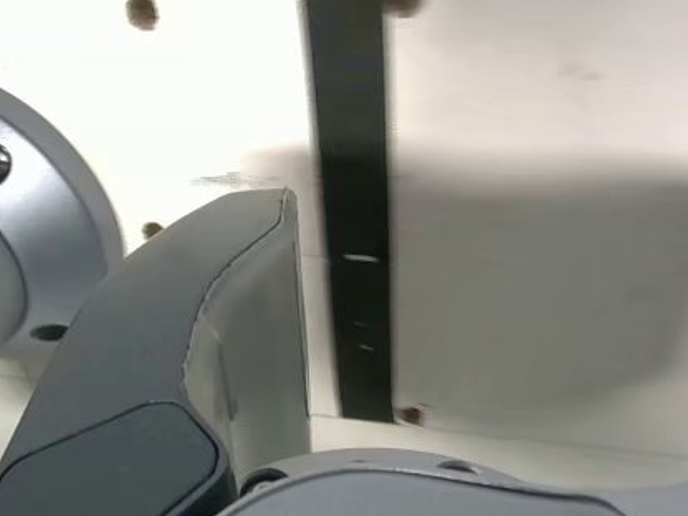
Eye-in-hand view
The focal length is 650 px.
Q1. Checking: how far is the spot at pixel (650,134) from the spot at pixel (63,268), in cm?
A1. 16.1 centimeters

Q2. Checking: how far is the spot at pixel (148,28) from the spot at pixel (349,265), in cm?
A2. 8.4 centimeters

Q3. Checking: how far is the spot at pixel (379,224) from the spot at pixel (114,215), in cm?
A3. 8.0 centimeters

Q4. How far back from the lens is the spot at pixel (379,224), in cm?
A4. 17.9 centimeters

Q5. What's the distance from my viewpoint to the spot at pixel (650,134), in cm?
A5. 15.4 centimeters

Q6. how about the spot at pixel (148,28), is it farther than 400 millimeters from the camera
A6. no

